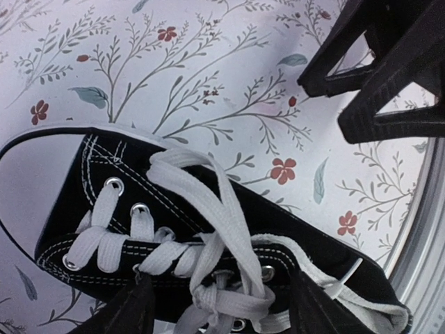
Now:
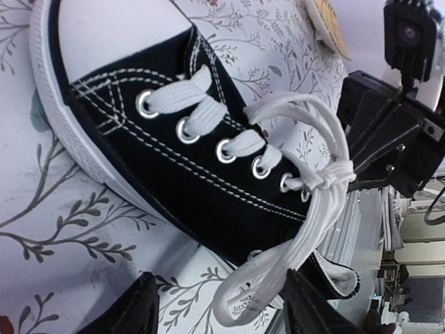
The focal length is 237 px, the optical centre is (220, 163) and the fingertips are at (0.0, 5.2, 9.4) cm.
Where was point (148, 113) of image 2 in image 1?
[74, 268]
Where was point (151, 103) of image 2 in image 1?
[72, 261]
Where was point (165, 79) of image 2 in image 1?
[70, 242]
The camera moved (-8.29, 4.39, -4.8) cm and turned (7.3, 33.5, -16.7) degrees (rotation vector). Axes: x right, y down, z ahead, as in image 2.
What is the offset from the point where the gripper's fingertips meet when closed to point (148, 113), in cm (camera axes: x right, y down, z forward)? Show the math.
In image 1: (74, 268)
Lens distortion: too large to triangulate
Depth ≈ 7.5 cm
Right of the camera ≈ -2.4 cm
Down from the camera ≈ -1.7 cm
From the fingertips = (right, down, depth) − fingertips = (-2.4, -1.7, 7.5) − (0.0, 5.2, 9.4) = (-2.4, -6.9, -1.9) cm
Between the fingers? no
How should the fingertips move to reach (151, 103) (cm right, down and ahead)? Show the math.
In image 1: (72, 261)
Lens distortion: too large to triangulate
Depth ≈ 7.4 cm
Right of the camera ≈ -2.3 cm
Down from the camera ≈ -2.0 cm
From the fingertips = (right, down, depth) − fingertips = (-2.3, -2.0, 7.4) − (0.0, 5.2, 9.4) = (-2.3, -7.2, -2.0) cm
Between the fingers? no
